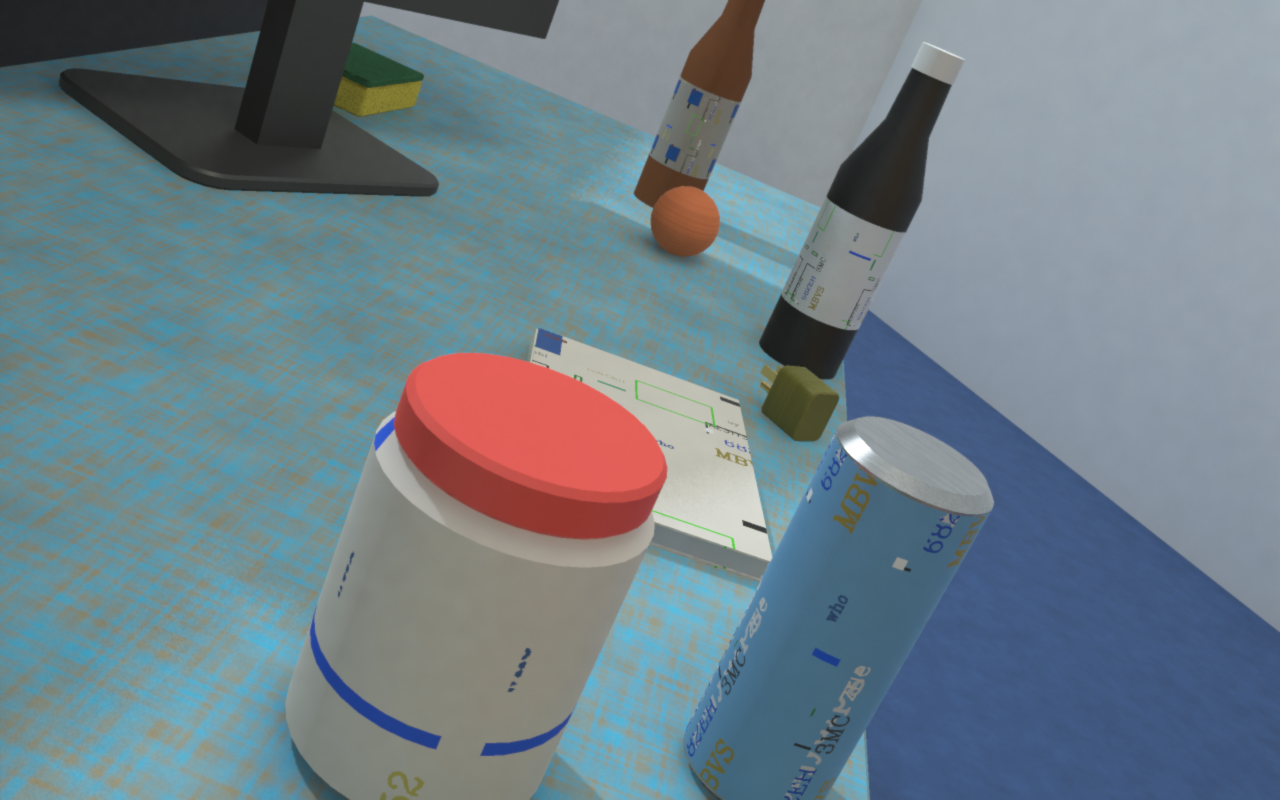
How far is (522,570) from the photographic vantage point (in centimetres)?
30.9

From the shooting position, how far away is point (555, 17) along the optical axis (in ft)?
12.980

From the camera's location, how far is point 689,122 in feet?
3.565

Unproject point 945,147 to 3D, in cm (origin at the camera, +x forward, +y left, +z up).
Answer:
(438.5, -109.7, 90.7)

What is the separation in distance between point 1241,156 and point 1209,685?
61.71 inches

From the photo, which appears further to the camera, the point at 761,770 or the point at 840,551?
the point at 761,770

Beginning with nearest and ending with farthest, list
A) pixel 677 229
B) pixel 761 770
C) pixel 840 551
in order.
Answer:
1. pixel 840 551
2. pixel 761 770
3. pixel 677 229

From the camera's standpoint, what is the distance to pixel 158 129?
30.00 inches

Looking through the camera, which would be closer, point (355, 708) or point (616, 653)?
point (355, 708)

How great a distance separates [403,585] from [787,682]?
0.442 ft

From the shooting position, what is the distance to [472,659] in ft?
1.047

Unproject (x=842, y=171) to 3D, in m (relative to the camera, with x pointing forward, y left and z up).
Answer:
(0.820, -0.136, 0.153)

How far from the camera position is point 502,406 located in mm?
334

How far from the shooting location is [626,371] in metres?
0.694

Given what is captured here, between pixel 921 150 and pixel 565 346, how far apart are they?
0.944ft

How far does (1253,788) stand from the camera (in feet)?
7.826

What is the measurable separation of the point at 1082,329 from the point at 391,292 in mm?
3482
